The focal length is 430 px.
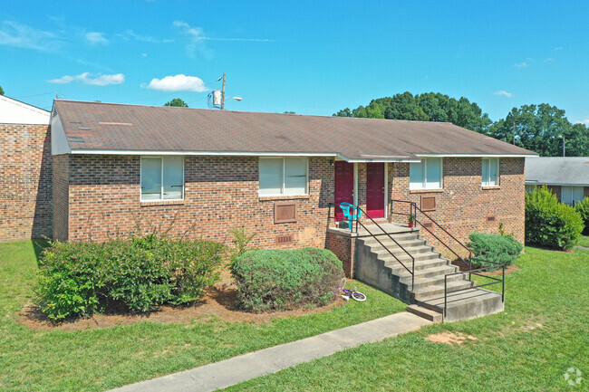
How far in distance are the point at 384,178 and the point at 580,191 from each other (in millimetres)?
19598

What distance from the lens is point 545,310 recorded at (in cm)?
1015

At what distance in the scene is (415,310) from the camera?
31.3ft

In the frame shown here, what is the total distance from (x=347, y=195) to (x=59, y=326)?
856 centimetres

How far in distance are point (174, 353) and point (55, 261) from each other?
2982 millimetres

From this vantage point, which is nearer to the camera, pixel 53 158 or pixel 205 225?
pixel 205 225

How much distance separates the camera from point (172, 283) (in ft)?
29.7

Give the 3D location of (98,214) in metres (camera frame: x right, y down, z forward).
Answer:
(-4.61, 0.43, 10.19)

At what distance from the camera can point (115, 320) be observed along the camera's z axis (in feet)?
27.7

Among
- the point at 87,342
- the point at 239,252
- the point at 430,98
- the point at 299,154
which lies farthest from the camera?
the point at 430,98

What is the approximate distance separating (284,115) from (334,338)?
11439 mm

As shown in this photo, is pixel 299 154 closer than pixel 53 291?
No

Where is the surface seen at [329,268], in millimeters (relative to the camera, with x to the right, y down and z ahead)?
(794, 1650, 9859)

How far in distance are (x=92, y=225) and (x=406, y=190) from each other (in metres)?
9.52

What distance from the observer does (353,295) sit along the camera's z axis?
34.1 ft

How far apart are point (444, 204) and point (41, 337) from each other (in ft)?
41.4

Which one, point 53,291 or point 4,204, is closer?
point 53,291

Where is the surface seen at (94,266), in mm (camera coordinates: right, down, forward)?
(-3784, 1338, 8203)

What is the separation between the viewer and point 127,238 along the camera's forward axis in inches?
407

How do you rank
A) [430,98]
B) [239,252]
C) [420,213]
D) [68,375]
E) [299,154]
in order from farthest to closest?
[430,98]
[420,213]
[299,154]
[239,252]
[68,375]

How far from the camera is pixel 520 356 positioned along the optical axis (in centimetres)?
759

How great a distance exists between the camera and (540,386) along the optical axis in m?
6.54

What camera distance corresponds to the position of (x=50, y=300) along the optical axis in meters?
8.10
